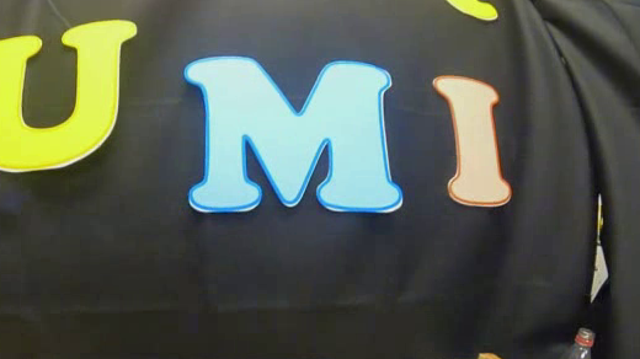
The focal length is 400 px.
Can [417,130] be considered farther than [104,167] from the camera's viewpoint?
Yes

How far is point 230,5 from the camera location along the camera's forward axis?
66.0 centimetres

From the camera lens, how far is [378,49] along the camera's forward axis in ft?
2.42

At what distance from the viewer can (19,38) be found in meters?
0.53

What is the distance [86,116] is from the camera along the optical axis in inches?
21.79

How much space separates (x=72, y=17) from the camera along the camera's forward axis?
0.57 meters

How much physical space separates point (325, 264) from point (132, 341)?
0.36 meters

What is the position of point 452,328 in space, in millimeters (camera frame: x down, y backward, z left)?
(321, -743, -295)

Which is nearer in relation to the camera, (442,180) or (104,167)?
(104,167)

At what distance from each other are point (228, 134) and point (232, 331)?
0.37m

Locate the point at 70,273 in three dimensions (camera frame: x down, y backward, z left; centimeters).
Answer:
(15.7, -52.0, 39.1)

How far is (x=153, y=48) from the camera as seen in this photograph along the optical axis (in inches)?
23.86

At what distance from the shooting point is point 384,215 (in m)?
0.70

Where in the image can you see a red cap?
[586,337]

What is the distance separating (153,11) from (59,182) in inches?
15.46

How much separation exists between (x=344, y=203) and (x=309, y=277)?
15.4cm

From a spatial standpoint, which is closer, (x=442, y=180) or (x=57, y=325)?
(x=57, y=325)

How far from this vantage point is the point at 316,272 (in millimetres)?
653
